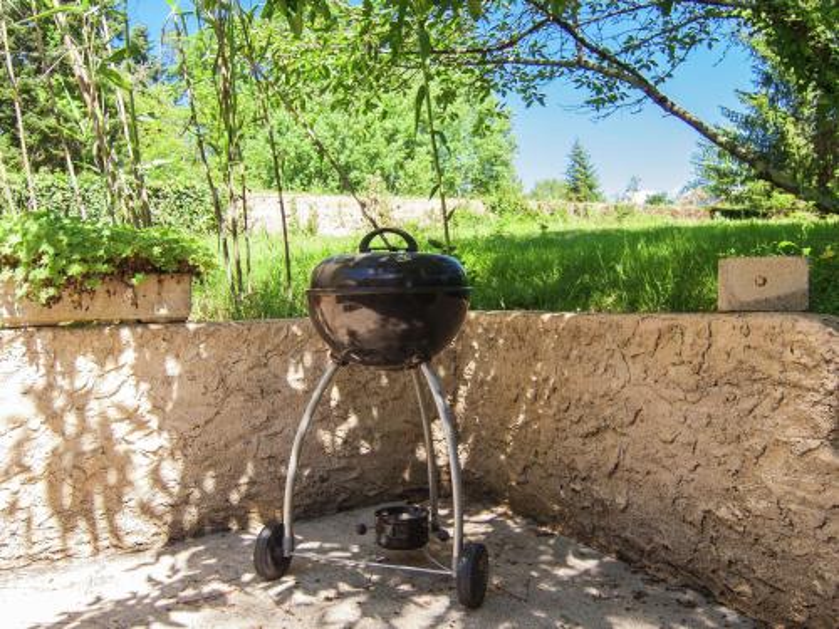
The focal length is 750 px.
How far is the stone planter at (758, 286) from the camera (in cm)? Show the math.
Endpoints: (717, 283), (809, 283)
Actual size ~ 27.1 cm
Size in the image = 809 - 717 = 92 px
Depth = focal length * actual size / size in the image = 750 * 27.1 / 92 = 220.9 cm
